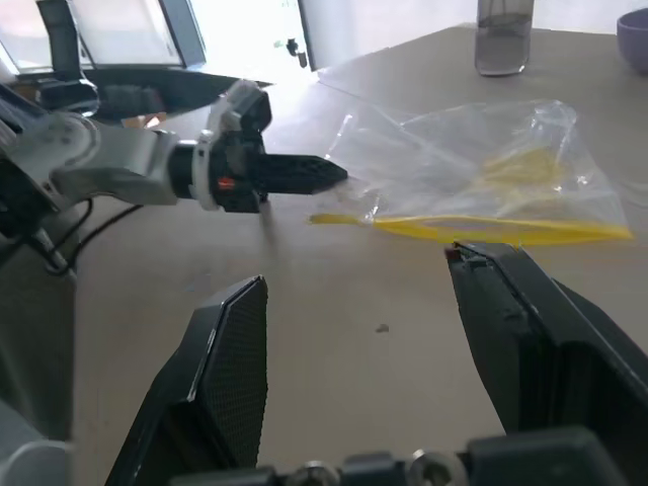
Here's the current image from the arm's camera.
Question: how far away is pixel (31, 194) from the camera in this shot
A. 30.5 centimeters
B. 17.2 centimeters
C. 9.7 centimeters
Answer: A.

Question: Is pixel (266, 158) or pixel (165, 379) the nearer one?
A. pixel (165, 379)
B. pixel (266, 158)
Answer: A.

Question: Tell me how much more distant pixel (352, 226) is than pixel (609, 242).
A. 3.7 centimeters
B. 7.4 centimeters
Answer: B.

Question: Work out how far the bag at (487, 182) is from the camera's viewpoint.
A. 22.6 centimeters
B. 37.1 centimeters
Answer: B.

